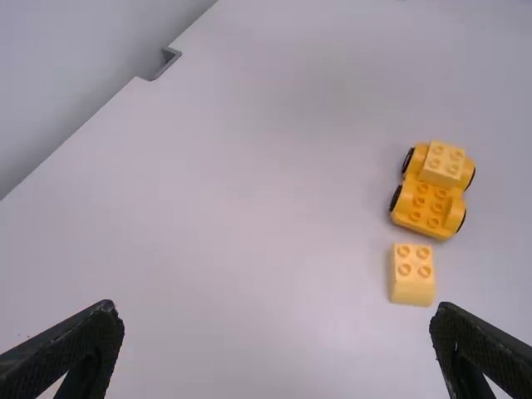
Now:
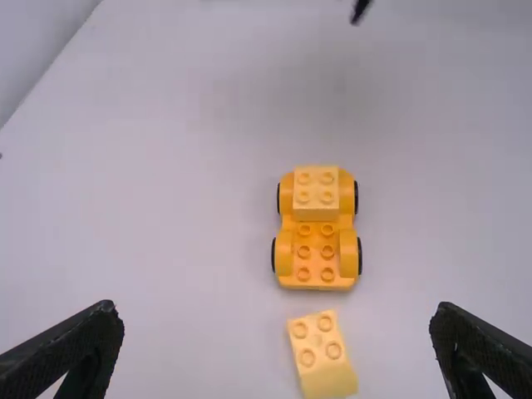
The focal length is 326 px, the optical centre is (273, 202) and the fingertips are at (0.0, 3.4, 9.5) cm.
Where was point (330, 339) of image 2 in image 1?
[424, 263]
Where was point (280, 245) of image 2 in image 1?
[404, 192]
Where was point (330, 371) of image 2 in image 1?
[418, 283]
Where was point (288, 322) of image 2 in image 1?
[395, 244]
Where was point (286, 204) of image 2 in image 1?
[414, 165]
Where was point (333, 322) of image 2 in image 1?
[429, 255]
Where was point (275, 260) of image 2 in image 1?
[398, 200]
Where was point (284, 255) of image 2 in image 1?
[405, 199]
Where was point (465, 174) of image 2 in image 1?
out of view
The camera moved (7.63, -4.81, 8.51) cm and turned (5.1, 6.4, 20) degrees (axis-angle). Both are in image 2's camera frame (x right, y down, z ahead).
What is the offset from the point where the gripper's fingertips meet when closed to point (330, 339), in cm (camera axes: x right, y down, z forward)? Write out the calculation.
In image 1: (424, 263)
Lens distortion: small
Corrected for the turn = (424, 263) rotated by (-5.1, -6.4, -20) degrees = (400, 242)
Parallax in y = 242 - 339 = -97 px
Pixels from centre = 242 - 202 = 40 px
Depth = (focal length · move down - pixels from centre · move ahead) / parallax = (326 · (-4.81) - 40 · 8.51) / (-97) = (-1568.06 - 340.4) / (-97) = -1908.46 / (-97) = 19.7 cm
Right of the camera = (x - centre x) · depth / focal length = (330 - 273) · 19.7 / 326 = 3.4 cm
Down from the camera = (y - centre y) · depth / focal length = (339 - 202) · 19.7 / 326 = 8.3 cm
Offset = (right, down, depth) - fingertips = (3.4, 8.3, 19.7) - (0.0, 3.4, 9.5) = (3.4, 4.9, 10.2) cm
Between the fingers? no
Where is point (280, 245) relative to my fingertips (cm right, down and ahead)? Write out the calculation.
In image 1: (404, 192)
Lens distortion: small
Corrected for the turn = (404, 192) rotated by (-5.1, -6.4, -20) degrees = (358, 184)
Parallax in x = 358 - 280 = 78 px
Pixels from centre = 358 - 273 = 85 px
Depth = (focal length · move right - pixels from centre · move ahead) / parallax = (326 · 7.63 - 85 · 8.51) / 78 = (2487.38 - 723.35) / 78 = 1764.03 / 78 = 22.6 cm
Right of the camera = (x - centre x) · depth / focal length = (280 - 273) · 22.6 / 326 = 0.5 cm
Down from the camera = (y - centre y) · depth / focal length = (245 - 202) · 22.6 / 326 = 3.0 cm
Offset = (right, down, depth) - fingertips = (0.5, 3.0, 22.6) - (0.0, 3.4, 9.5) = (0.5, -0.4, 13.1) cm
Between the fingers? no
